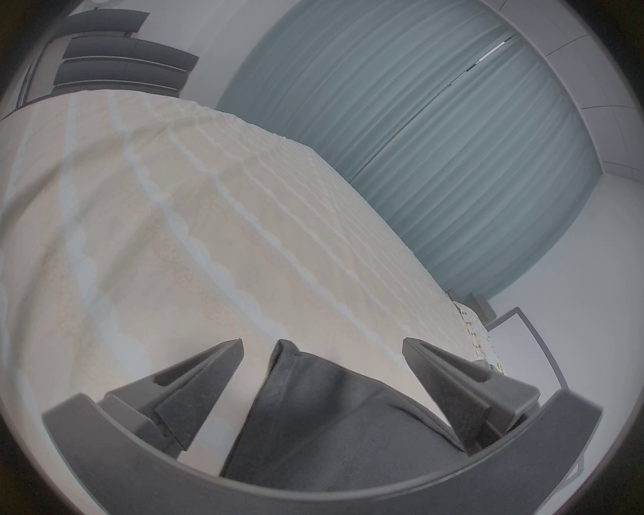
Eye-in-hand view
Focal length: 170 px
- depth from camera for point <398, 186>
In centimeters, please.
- I'd say 121.0 cm.
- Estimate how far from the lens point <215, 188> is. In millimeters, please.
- Somewhere near 169 mm.
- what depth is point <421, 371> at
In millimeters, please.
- Roughly 70 mm from the viewpoint.
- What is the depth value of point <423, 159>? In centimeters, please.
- The depth is 106.9 cm.
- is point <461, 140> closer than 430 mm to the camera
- No
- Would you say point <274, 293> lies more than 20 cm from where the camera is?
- No
